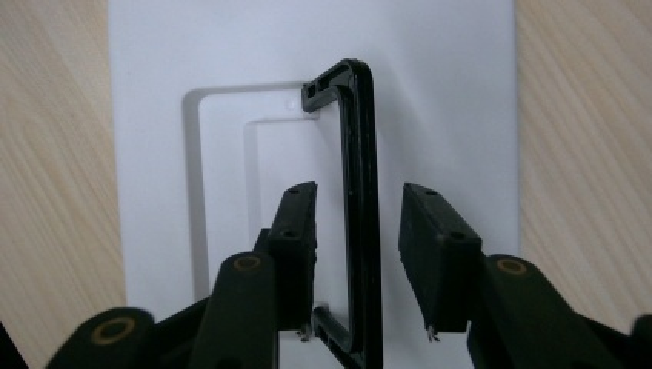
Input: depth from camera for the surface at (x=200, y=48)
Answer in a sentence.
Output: The camera is 167 mm from the surface at (x=200, y=48).
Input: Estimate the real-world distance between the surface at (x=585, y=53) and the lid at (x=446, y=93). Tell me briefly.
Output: Approximately 69 mm.
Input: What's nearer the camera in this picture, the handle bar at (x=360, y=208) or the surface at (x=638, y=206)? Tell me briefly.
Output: The handle bar at (x=360, y=208), it seems.
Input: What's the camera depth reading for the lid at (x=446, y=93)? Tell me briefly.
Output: 163 mm, roughly.
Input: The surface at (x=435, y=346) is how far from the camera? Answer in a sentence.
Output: I'd estimate 170 mm.
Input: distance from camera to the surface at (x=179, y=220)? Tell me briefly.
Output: 174 mm or so.
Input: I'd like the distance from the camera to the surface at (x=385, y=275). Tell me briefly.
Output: Depth: 170 mm.
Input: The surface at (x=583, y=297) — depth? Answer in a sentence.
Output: The depth is 168 mm.
